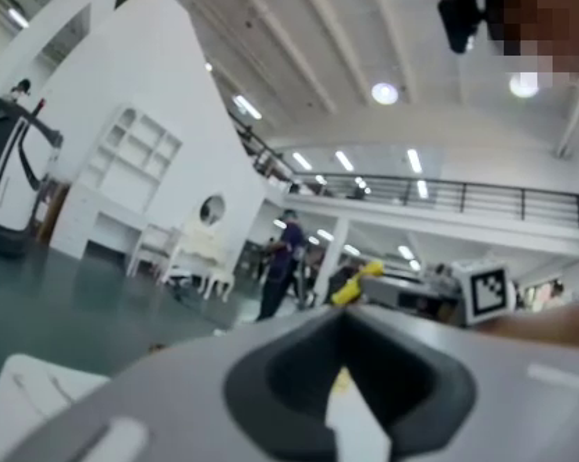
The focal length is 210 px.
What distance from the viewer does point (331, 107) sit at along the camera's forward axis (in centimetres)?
620.4

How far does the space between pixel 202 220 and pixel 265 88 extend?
565.2 centimetres

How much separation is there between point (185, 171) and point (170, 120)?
2.526 feet

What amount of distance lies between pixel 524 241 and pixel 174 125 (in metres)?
6.008

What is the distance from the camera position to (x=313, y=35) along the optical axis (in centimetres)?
403.9

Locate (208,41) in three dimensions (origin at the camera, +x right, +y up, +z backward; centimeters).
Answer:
(-294.5, 580.7, -513.1)

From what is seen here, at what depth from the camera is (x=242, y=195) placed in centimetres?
387.7

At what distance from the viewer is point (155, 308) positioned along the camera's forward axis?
2.032 meters

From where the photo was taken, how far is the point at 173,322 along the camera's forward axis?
1.937m

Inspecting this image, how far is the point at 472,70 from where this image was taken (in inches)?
105.32

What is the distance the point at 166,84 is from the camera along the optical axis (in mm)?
2458

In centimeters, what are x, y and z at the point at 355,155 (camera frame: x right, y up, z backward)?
(245.1, 289.3, -734.2)

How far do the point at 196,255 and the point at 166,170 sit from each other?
132.1cm

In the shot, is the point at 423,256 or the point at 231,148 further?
the point at 423,256

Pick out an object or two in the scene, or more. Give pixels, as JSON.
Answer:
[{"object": "yellow screwdriver", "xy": [366, 267]}]

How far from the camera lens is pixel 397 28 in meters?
2.859

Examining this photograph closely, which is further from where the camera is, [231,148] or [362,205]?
[362,205]

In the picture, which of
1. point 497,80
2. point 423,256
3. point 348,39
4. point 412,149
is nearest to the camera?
point 497,80
